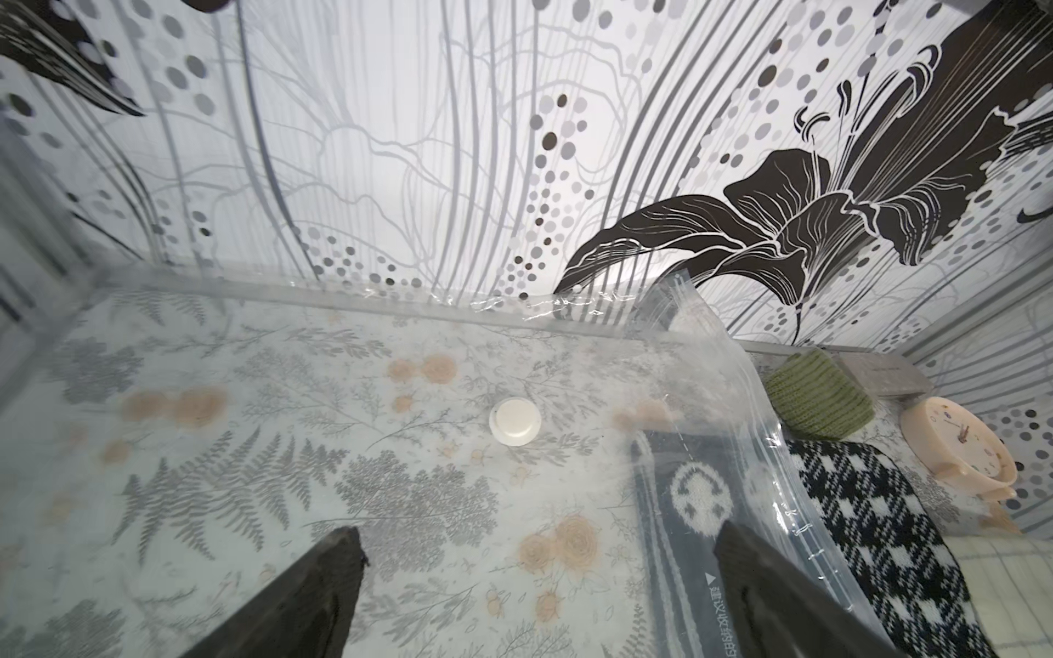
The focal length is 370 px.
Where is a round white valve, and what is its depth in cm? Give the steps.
Pixel: (513, 414)
Edge pixels: (492, 433), (538, 410)
Span in the image = sqrt((538 - 492)^2 + (433 - 410)^2) = 51 px
Real span: about 5.2 cm
Depth = focal length * real span / span in the image = 370 * 5.2 / 51 = 37.7 cm
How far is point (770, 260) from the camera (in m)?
0.500
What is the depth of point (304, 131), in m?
0.334
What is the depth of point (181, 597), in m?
0.260
